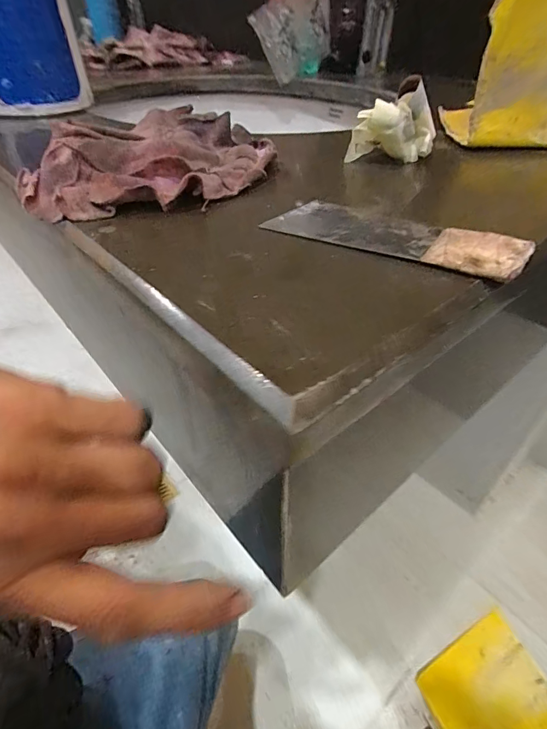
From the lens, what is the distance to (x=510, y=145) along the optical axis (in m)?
0.258

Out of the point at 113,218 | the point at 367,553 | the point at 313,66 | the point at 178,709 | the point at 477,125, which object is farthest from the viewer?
the point at 367,553

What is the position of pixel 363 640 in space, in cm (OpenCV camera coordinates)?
(17.0, 52.2, 74.5)

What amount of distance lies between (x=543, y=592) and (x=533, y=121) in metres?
0.934

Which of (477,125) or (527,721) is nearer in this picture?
(527,721)

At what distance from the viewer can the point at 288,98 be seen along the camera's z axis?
0.604 m

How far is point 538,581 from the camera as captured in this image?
2.730 feet

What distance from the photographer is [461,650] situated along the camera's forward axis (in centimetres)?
22.6

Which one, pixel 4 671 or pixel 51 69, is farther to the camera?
pixel 51 69

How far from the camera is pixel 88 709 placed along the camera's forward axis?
1.417 ft

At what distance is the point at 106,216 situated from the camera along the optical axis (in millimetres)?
183

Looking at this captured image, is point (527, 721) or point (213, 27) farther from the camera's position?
point (213, 27)

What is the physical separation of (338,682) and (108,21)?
1.595m

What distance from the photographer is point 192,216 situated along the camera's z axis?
18.9cm

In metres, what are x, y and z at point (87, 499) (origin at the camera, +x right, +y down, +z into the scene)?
(-0.067, 0.048, 0.141)

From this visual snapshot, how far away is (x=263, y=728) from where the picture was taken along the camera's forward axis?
656mm

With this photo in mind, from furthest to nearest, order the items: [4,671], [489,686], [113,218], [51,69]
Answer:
[51,69]
[4,671]
[489,686]
[113,218]

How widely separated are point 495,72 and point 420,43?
0.583 meters

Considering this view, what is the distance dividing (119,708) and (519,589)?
2.595 feet

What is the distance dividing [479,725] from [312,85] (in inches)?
27.56

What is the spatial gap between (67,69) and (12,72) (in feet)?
0.157

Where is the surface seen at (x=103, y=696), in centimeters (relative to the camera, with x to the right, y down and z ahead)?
(-19.2, 37.5, 44.5)

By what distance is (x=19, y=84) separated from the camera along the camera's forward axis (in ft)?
1.140
